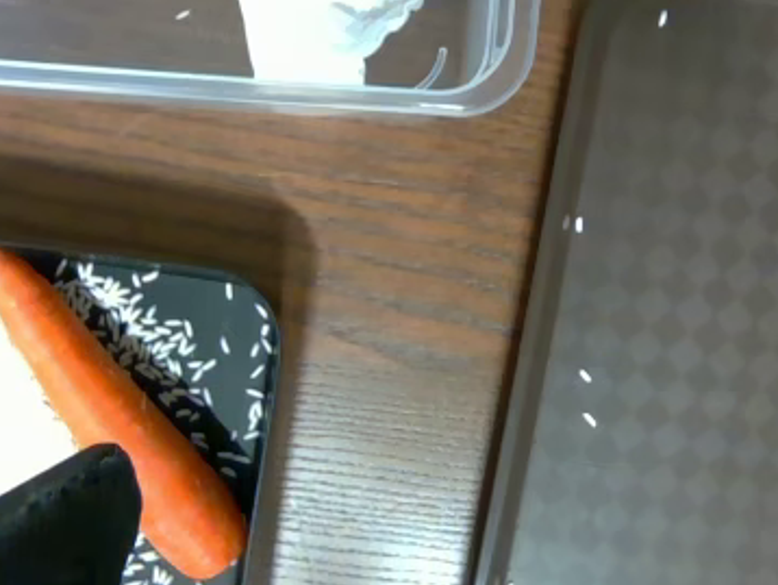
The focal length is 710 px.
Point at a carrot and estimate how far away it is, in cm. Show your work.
Pixel: (194, 523)
Endpoints: (71, 435), (136, 387)
Size in the image = sqrt((136 - 71)^2 + (435 - 387)^2) = 81 px
True size ≈ 2.7 cm
Distance from the camera = focal length * true size / size in the image = 710 * 2.7 / 81 = 23.7 cm
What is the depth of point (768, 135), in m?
0.287
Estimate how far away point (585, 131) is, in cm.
27.9
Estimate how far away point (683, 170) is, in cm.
28.4
